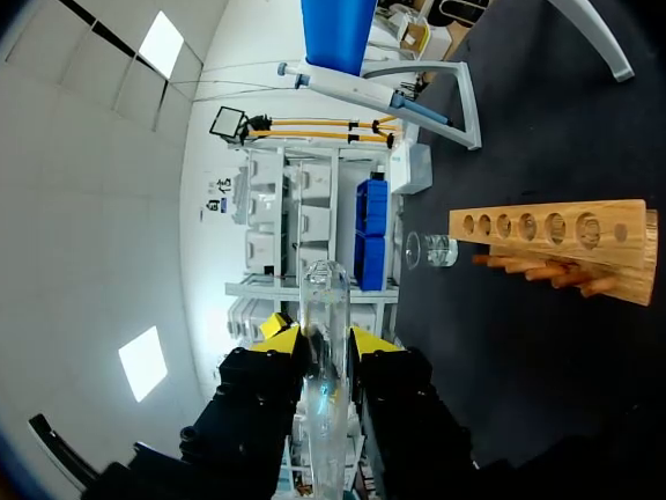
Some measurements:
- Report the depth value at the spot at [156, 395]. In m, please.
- Roughly 1.69 m
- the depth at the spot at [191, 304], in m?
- Roughly 2.46 m
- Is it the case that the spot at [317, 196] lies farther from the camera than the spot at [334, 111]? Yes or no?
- No
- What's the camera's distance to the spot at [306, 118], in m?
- Roughly 2.23 m
